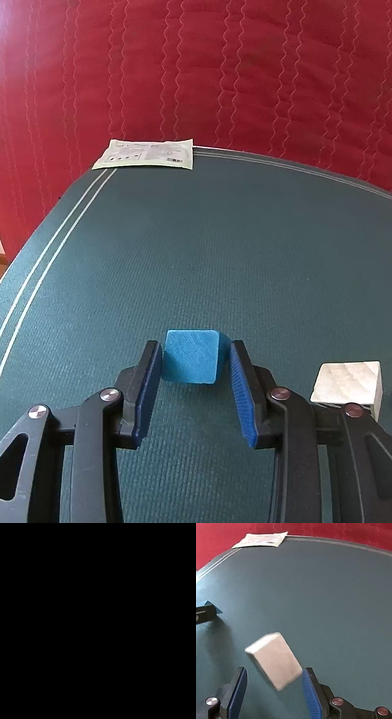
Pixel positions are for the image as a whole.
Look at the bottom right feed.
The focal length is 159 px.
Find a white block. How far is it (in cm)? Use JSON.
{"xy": [274, 659], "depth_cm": 13.1}
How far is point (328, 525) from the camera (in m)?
0.361
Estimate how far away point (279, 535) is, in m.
0.408
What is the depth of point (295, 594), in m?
0.217
